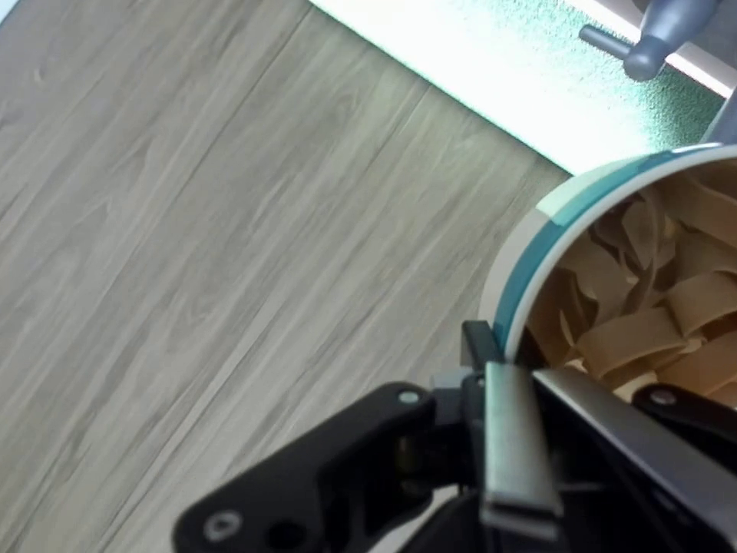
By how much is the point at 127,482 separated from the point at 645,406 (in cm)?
73.5

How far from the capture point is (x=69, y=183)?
2.509ft

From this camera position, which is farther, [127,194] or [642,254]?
[127,194]

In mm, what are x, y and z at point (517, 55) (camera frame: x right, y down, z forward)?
(158, -233, 588)

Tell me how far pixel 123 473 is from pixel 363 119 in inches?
21.32

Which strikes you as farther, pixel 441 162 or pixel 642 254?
pixel 441 162

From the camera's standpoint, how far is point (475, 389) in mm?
123

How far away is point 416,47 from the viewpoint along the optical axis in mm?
672

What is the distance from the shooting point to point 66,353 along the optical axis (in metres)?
0.741

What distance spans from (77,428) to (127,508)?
11.9 centimetres

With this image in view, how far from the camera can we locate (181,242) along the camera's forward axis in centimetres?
74.3

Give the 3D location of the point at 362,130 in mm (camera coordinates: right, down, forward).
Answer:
(-7, -191, 736)

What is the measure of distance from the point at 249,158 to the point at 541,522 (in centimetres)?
72.2

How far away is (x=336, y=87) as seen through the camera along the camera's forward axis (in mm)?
746

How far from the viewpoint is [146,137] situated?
2.500ft

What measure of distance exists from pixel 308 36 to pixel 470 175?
0.286 m

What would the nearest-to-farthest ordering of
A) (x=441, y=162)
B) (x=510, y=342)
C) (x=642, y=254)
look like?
(x=510, y=342) → (x=642, y=254) → (x=441, y=162)

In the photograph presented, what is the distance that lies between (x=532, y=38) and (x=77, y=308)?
2.086 ft

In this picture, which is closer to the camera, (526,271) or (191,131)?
(526,271)

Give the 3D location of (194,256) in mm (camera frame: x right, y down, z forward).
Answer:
(-223, -26, 739)

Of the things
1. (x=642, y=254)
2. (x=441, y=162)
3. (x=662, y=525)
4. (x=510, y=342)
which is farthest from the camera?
(x=441, y=162)

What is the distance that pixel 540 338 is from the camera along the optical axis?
6.77 inches

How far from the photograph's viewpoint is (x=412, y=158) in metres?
0.726
